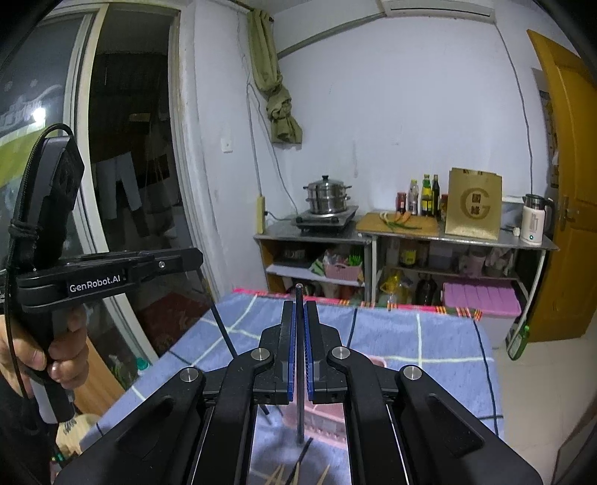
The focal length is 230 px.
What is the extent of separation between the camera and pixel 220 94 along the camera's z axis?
1.06m

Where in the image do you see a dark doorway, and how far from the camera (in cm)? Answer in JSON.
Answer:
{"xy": [126, 149], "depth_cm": 201.7}

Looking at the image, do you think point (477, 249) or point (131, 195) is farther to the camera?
point (131, 195)

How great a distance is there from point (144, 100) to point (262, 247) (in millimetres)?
2600

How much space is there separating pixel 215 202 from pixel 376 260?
0.92 metres

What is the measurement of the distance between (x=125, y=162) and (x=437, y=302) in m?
3.25

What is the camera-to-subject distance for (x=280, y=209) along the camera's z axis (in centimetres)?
166.7

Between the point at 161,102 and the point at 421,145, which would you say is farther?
the point at 161,102

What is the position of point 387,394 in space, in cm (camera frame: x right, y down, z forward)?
(3.1, 4.9, 6.2)

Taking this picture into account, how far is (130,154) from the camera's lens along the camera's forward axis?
1958 millimetres

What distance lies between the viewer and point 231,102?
1142 mm

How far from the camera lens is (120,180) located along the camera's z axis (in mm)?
1937

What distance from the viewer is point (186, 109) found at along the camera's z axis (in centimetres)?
95.8

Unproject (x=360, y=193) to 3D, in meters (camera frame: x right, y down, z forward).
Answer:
(0.445, -0.399, 1.522)

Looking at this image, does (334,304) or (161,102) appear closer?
(334,304)

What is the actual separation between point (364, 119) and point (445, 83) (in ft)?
2.13

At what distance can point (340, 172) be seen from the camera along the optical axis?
5.048ft

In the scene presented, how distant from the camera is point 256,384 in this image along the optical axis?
6.6 cm
